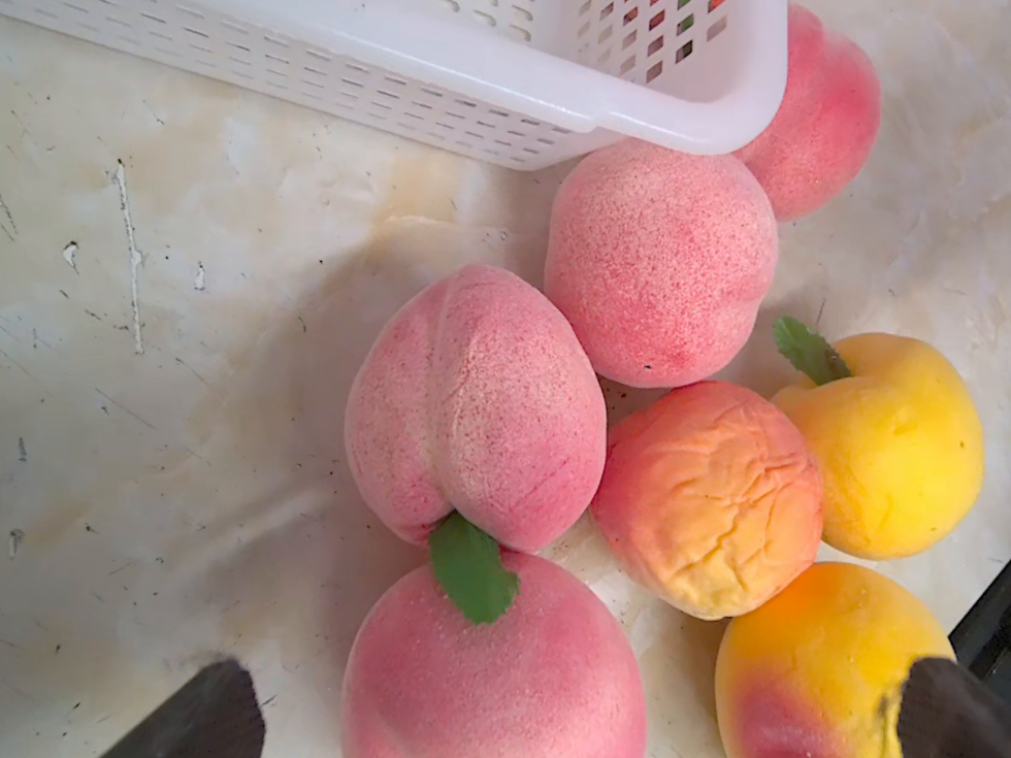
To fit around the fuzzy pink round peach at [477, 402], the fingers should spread 7.0cm.
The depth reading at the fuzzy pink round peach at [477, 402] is 17.3cm.
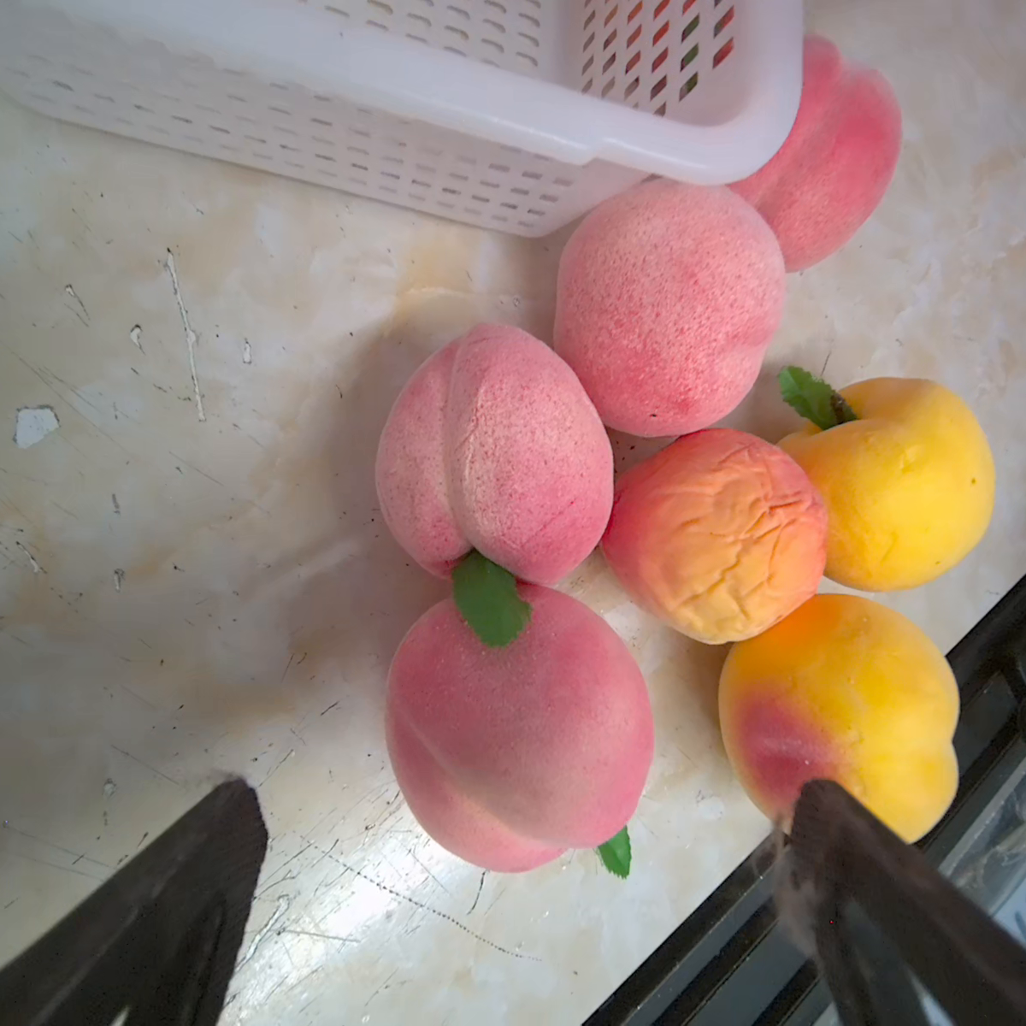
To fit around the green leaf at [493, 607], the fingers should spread 1.7cm.
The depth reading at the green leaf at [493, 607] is 14.7cm.
